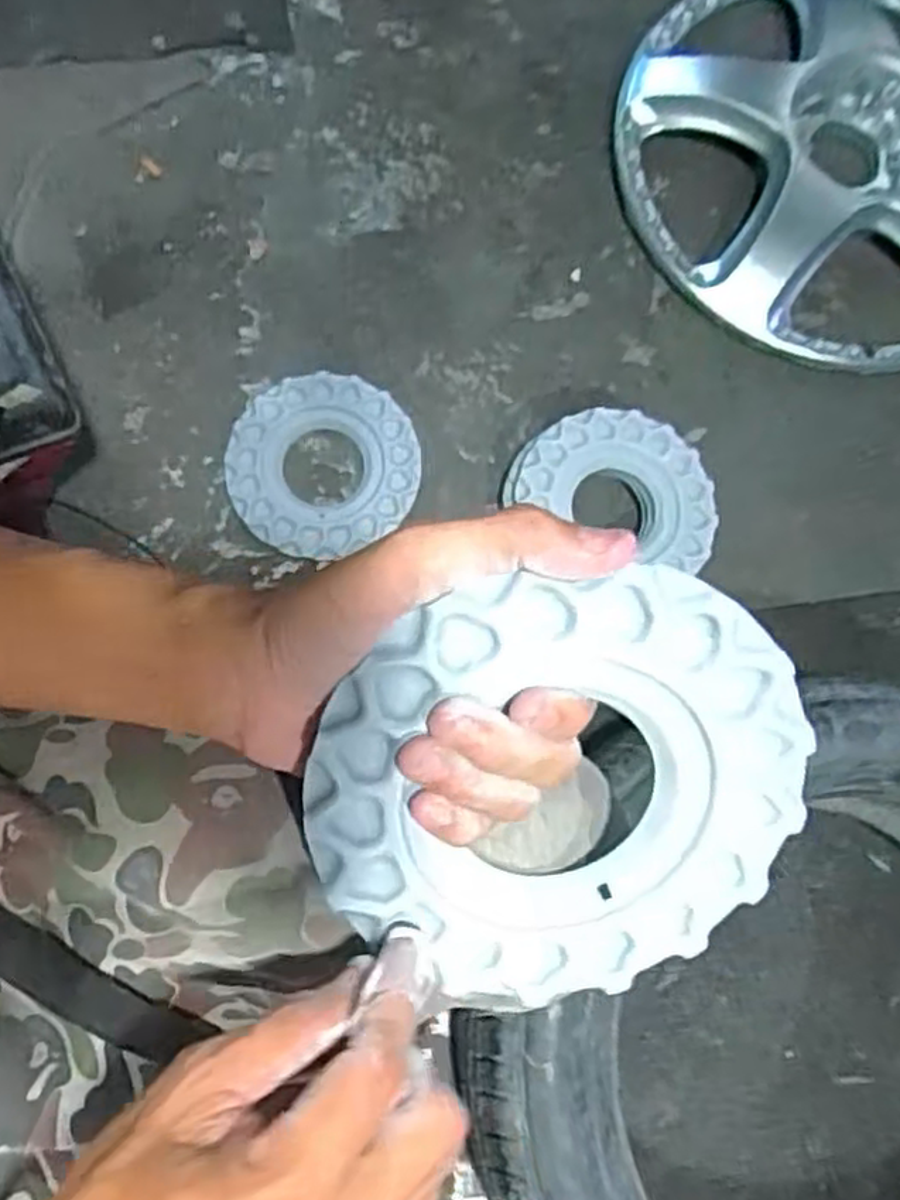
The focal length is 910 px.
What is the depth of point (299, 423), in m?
0.80
